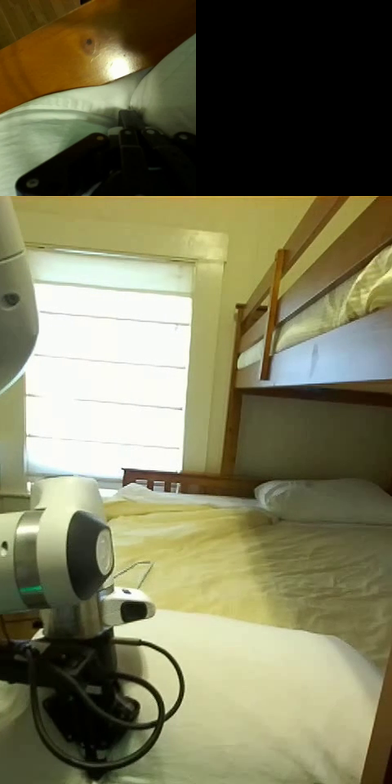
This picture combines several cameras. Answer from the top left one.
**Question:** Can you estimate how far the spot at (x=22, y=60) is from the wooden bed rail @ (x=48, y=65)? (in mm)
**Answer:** Estimated: 26 mm.

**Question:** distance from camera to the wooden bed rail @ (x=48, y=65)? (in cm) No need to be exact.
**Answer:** I'd estimate 18 cm.

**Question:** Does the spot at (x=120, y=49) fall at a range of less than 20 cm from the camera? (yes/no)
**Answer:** Yes

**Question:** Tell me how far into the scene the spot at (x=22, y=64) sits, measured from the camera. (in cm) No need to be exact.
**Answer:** The camera is 18 cm from the spot at (x=22, y=64).

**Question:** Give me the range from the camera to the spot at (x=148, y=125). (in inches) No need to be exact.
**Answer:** Somewhere near 6 in.

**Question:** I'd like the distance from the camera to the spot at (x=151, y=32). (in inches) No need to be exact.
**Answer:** 6 in or so.

